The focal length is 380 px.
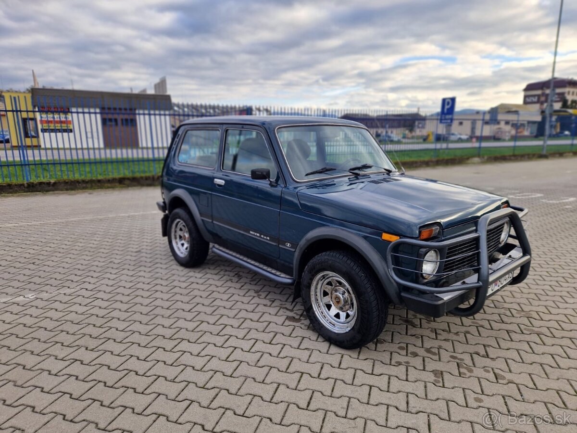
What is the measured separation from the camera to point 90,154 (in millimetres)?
12734

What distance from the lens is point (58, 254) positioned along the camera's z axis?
224 inches

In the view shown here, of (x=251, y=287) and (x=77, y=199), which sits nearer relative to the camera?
(x=251, y=287)

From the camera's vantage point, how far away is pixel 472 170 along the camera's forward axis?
16734 mm

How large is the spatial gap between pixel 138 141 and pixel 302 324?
1194 centimetres

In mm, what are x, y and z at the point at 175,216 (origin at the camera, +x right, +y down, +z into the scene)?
(-1558, -3, 5184)

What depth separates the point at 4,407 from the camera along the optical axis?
101 inches

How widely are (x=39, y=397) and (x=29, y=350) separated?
2.42 ft

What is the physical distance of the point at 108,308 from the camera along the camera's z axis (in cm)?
402

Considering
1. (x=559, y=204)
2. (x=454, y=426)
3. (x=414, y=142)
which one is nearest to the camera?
(x=454, y=426)

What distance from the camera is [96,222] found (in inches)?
301

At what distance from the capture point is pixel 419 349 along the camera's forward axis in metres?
3.29

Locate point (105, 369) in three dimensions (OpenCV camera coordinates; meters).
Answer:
(-1.45, 1.21, 2.98)

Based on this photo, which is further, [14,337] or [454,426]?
[14,337]

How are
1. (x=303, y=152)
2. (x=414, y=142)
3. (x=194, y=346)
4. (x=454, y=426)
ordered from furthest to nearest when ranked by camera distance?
(x=414, y=142) > (x=303, y=152) > (x=194, y=346) > (x=454, y=426)

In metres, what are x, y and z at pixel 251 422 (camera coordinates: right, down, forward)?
(-0.24, 1.34, 2.45)

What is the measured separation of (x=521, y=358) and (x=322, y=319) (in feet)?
5.51

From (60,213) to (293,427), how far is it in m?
8.07

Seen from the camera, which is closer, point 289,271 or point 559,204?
point 289,271

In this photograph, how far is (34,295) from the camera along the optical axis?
14.1 feet

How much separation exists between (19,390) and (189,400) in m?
1.26

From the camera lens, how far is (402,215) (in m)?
2.86

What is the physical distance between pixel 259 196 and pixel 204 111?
1068cm
